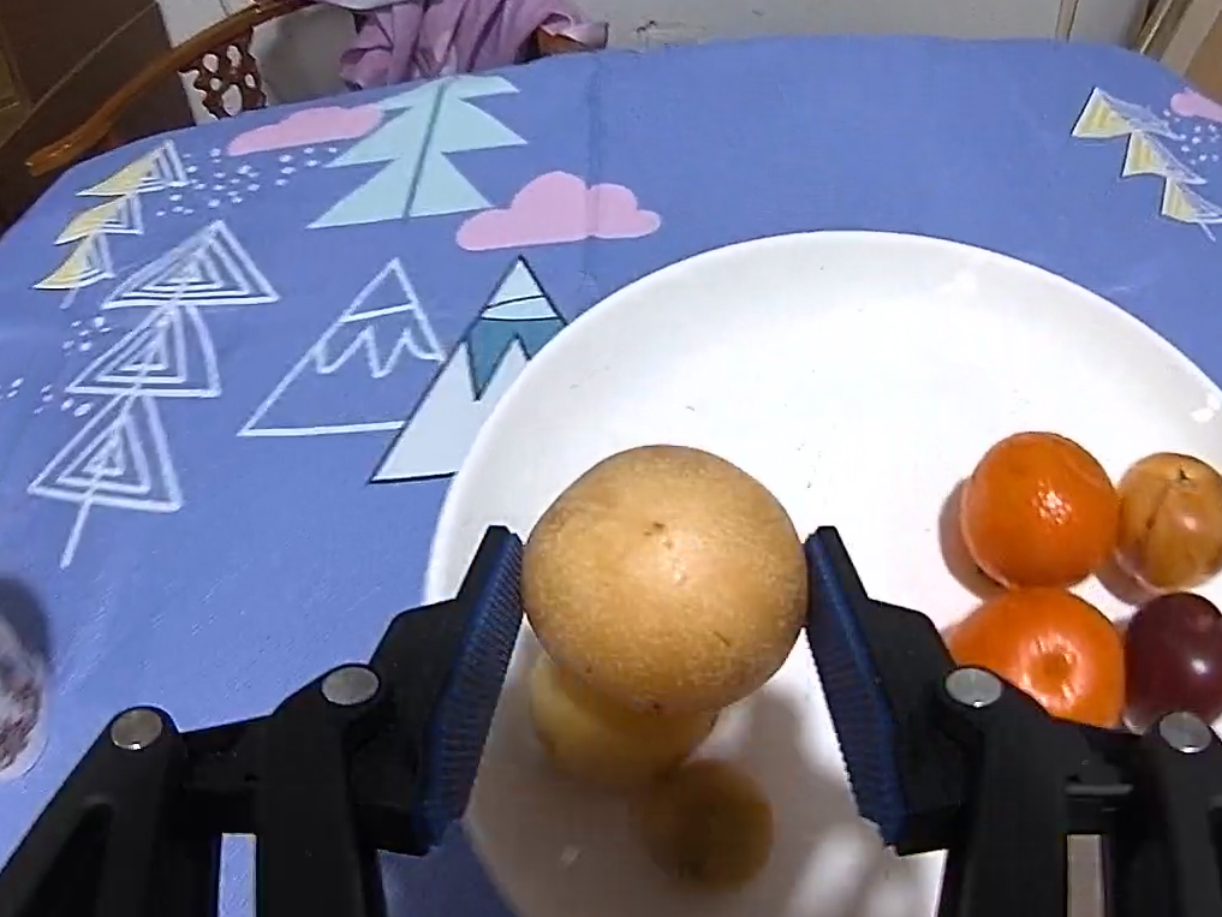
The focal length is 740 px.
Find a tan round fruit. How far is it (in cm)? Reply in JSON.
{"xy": [667, 561], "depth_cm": 10.4}
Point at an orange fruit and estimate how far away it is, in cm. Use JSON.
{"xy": [1041, 637], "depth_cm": 13.7}
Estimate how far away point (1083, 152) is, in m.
0.363
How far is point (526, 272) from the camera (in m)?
0.293
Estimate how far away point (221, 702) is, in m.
0.171
